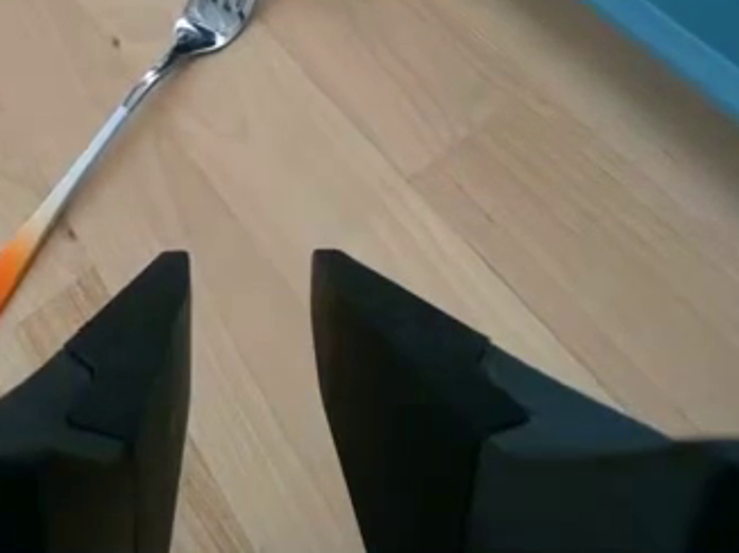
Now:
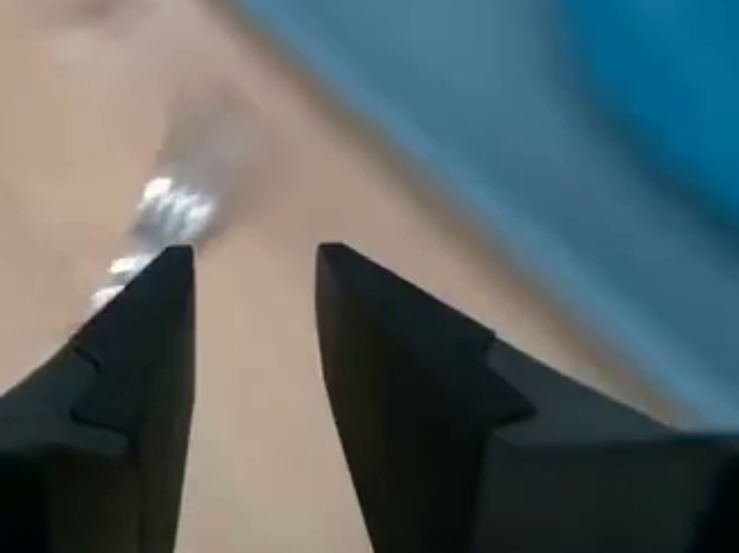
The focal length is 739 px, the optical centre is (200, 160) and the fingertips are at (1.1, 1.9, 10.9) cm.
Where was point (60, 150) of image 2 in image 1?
out of view
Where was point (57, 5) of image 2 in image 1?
out of view
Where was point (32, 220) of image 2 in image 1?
[83, 10]
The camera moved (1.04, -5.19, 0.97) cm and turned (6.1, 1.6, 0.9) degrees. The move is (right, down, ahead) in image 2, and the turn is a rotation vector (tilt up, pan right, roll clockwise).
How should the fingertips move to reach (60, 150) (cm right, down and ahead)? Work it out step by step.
In image 1: out of view, so can't triangulate
Estimated depth ≈ 30.1 cm
Right of the camera = (x − centre x) × depth / focal length = (60 − 200) × 30.1 / 739 = -5.7 cm
Down from the camera = (y − centre y) × depth / focal length = (150 − 160) × 30.1 / 739 = -0.4 cm
From the fingertips = (right, down, depth) − fingertips = (-5.7, -0.4, 30.1) − (1.1, 1.9, 10.9) = (-6.8, -2.3, 19.2) cm
Between the fingers? no
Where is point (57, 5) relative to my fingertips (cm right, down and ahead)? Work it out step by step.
In image 1: out of view, so can't triangulate
Estimated depth ≈ 34.7 cm
Right of the camera = (x − centre x) × depth / focal length = (57 − 200) × 34.7 / 739 = -6.7 cm
Down from the camera = (y − centre y) × depth / focal length = (5 − 160) × 34.7 / 739 = -7.3 cm
From the fingertips = (right, down, depth) − fingertips = (-6.7, -7.3, 34.7) − (1.1, 1.9, 10.9) = (-7.8, -9.2, 23.8) cm
Between the fingers? no
